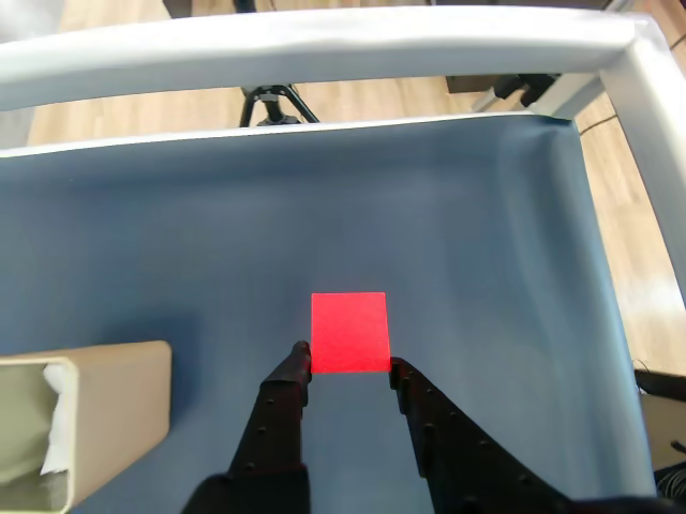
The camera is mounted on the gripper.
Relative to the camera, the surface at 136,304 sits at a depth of 24.6 centimetres.
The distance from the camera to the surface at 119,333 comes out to 24.3 centimetres.
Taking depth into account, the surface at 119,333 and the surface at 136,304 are 2.0 centimetres apart.
